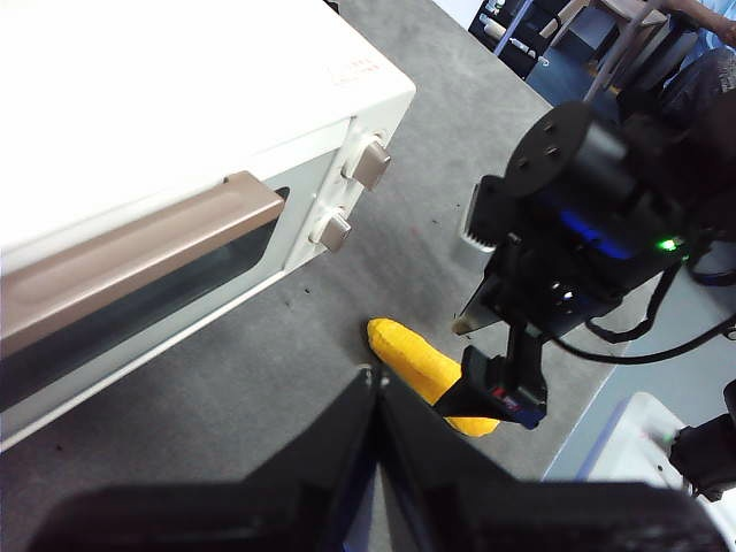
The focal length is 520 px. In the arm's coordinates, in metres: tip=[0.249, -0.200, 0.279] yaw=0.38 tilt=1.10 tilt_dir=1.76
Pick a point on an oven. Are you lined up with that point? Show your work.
Oven: pixel (128, 104)
Where the gripper would land if it went straight down: below the picture
Offset right in the picture: about -0.098 m
Offset up in the picture: about 0.153 m
Picture right, in the arm's axes = (cos(yaw), sin(yaw)) = (cos(0.38), sin(0.38)) = (0.929, 0.371)
Picture up, in the arm's axes = (-sin(yaw), cos(yaw)) = (-0.371, 0.929)
Move = offset right * picture right + offset up * picture up = -0.098 * (0.929, 0.371) + 0.153 * (-0.371, 0.929) = (-0.148, 0.106) m
Goal = tip + move = (0.249, -0.200) + (-0.148, 0.106) = (0.101, -0.094) m
Length of the move = sqrt((-0.148)^2 + 0.106^2) = 0.182 m
Lined up (within 0.02 m)? 0.182 >= 0.02, so no
